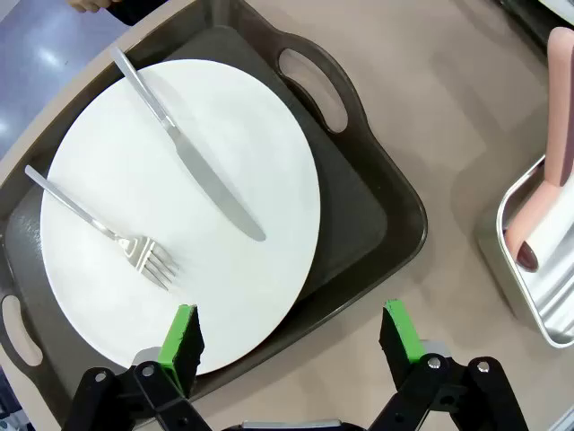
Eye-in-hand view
Say which is nearer to the lens: the spot at <64, 82> or the spot at <466, 116>. Tell me briefly.
The spot at <466, 116> is nearer the lens.
Say which is nearer to the lens: the spot at <177, 40> or the spot at <540, 291>. Tell me briefly.
The spot at <540, 291> is nearer the lens.
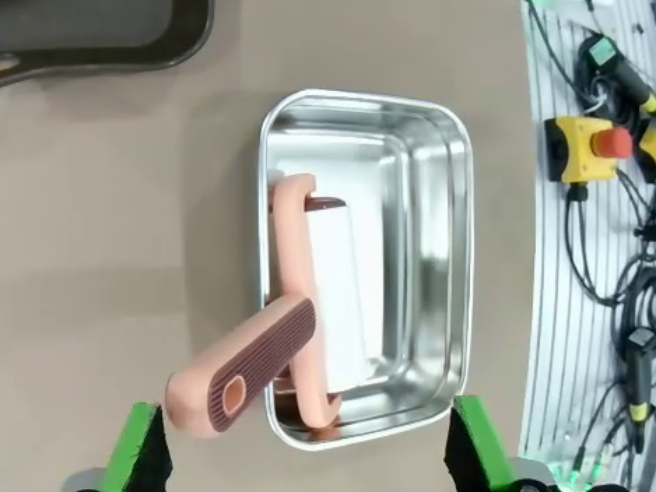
Say which is nearer to the lens: the spot at <266, 44> or the spot at <266, 352>. Tell me briefly.
The spot at <266, 352> is nearer the lens.
Say which is nearer to the lens: the spot at <462, 139> or the spot at <522, 302>. Tell me briefly.
The spot at <462, 139> is nearer the lens.
